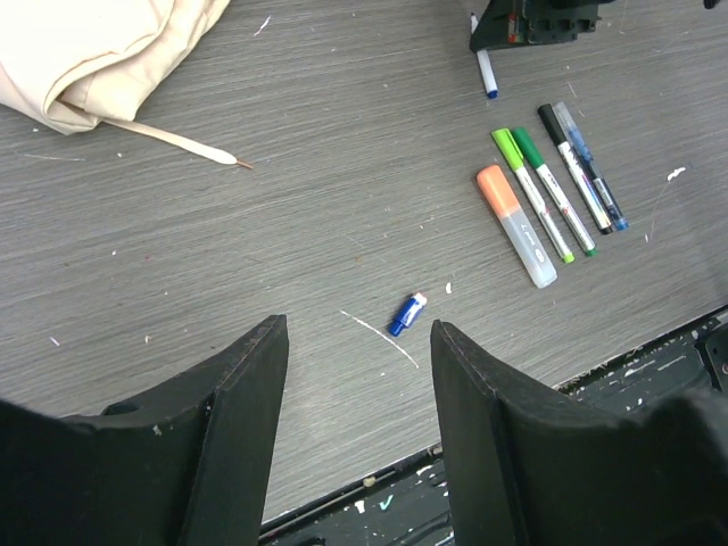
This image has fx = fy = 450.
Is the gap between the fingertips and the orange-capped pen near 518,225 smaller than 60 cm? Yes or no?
yes
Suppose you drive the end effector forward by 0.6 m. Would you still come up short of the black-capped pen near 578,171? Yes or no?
no
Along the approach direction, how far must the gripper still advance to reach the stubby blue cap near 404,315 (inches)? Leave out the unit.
4.7
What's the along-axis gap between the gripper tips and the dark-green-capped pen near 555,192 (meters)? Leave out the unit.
0.245
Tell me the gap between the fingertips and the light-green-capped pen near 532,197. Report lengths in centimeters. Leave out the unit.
31.9
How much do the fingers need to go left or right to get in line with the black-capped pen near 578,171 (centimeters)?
right 21.0
